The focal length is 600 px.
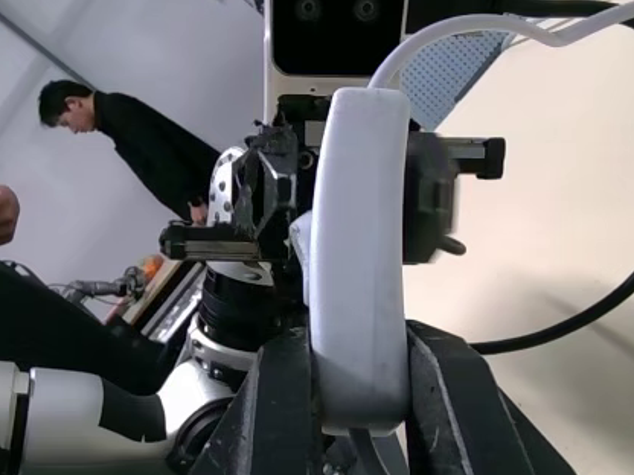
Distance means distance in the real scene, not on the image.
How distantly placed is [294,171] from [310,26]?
4.9 centimetres

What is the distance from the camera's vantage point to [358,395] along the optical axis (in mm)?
80

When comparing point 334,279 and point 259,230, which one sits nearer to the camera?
point 334,279

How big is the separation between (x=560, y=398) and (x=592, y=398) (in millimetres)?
17

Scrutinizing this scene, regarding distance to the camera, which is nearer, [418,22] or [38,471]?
[418,22]

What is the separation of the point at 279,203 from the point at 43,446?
8.12 inches

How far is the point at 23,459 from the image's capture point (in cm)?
28.2

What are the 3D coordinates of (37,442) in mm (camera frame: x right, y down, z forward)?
(-138, 101, 283)

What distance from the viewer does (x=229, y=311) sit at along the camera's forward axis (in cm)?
30.8

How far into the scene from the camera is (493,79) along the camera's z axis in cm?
66.9

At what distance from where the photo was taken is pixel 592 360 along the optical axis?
295 mm

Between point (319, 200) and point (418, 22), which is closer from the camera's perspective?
point (319, 200)

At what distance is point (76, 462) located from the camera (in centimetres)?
28.8

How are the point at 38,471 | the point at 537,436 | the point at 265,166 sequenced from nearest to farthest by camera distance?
the point at 537,436
the point at 265,166
the point at 38,471

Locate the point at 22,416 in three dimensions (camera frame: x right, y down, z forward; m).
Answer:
(-0.148, 0.090, 0.289)

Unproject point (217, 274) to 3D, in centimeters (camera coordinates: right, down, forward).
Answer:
(-5.1, 1.9, 30.7)

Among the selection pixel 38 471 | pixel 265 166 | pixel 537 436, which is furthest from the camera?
pixel 38 471

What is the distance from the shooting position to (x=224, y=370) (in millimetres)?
311

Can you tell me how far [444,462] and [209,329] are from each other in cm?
25.5

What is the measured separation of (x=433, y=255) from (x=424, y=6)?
0.111 m

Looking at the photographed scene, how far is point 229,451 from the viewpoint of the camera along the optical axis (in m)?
0.066

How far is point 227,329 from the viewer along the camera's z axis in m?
0.309

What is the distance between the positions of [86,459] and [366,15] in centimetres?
24.3
